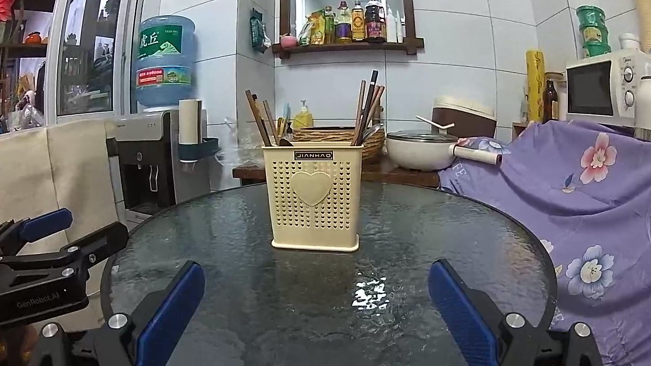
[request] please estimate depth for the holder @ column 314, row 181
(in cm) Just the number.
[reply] 39.3
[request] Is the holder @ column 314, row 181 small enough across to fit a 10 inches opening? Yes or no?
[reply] Yes.
